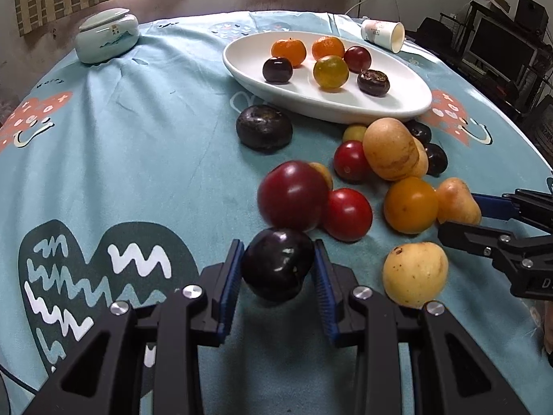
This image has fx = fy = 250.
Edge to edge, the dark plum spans 3 centimeters.
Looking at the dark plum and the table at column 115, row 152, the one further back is the table.
